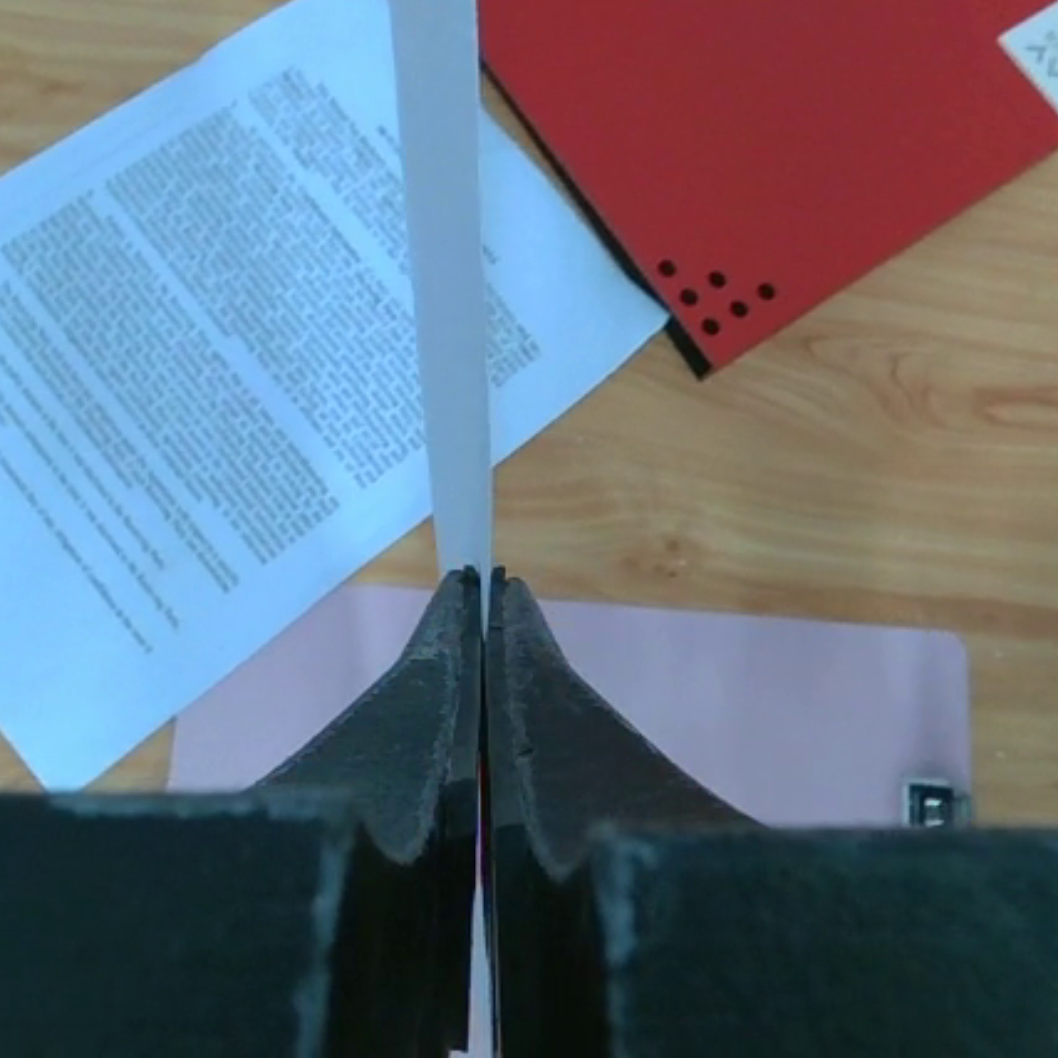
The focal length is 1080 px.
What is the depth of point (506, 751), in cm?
8.8
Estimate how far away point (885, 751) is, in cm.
42.4
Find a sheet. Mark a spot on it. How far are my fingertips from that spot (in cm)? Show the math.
Where the fingertips would meet: pixel (484, 600), depth ≈ 14.9 cm
Sheet: pixel (85, 395), depth ≈ 40.5 cm
Forward = object depth - fingertip depth = 40.5 - 14.9 = 25.6 cm
Right of the fingertips ≈ -15.4 cm
Down from the fingertips ≈ -4.7 cm
Total distance = sqrt(forward^2 + right^2 + down^2) = sqrt(25.6^2 + (-15.4)^2 + (-4.7)^2) = 30.2 cm
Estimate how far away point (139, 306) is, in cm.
41.6
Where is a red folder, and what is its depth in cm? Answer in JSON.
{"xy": [801, 48], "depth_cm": 47.8}
